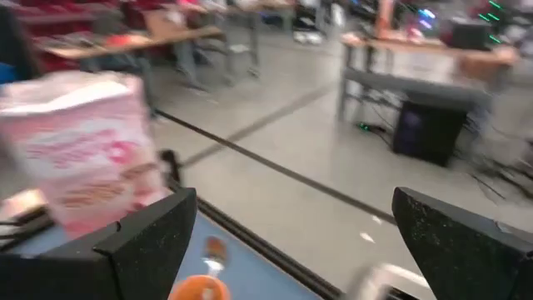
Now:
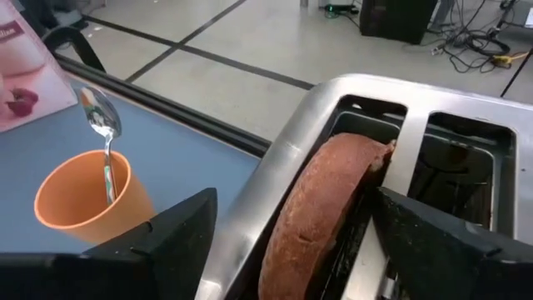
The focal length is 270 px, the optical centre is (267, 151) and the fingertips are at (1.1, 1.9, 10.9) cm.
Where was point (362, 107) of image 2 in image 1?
[400, 293]
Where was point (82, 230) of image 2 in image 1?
out of view
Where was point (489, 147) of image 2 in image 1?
out of view
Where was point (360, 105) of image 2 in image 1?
[398, 292]
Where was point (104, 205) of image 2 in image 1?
out of view
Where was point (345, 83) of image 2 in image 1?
[385, 274]
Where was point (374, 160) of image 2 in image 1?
out of view
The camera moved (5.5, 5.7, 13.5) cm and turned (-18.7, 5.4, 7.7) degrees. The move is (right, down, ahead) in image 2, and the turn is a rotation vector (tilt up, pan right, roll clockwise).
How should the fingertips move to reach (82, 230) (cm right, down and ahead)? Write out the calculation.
Match in image 1: out of view, so can't triangulate
Depth ≈ 21.2 cm
Right of the camera ≈ -14.7 cm
Down from the camera ≈ 6.3 cm
Offset = (right, down, depth) − fingertips = (-14.7, 6.3, 21.2) − (1.1, 1.9, 10.9) = (-15.8, 4.4, 10.3) cm
Between the fingers? no
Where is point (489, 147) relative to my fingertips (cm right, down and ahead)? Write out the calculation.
Match in image 1: out of view, so can't triangulate
Depth ≈ 13.8 cm
Right of the camera ≈ 11.5 cm
Down from the camera ≈ -0.2 cm
Offset = (right, down, depth) − fingertips = (11.5, -0.2, 13.8) − (1.1, 1.9, 10.9) = (10.4, -2.1, 2.9) cm
Between the fingers? no
